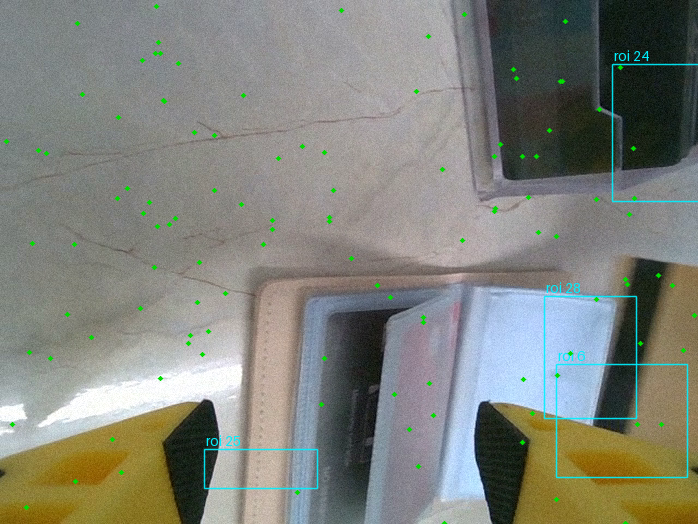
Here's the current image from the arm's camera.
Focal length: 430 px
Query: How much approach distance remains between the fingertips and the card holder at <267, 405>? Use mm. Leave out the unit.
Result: 39
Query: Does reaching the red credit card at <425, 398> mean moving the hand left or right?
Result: right
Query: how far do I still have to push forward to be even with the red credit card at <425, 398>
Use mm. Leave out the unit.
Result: 57
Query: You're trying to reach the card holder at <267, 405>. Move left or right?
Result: left
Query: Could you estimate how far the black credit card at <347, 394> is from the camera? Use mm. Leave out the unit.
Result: 147
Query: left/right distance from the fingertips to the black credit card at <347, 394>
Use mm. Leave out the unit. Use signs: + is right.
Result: 1
